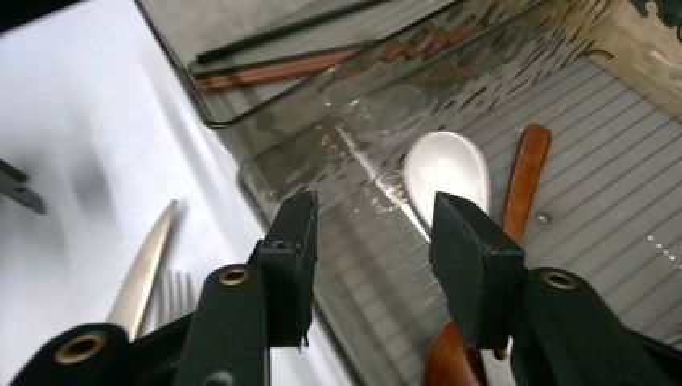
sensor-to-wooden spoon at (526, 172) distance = 20 cm
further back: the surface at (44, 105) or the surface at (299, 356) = the surface at (44, 105)
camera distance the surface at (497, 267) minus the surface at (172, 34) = -19 cm
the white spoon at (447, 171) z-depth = 20 cm
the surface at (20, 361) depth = 19 cm
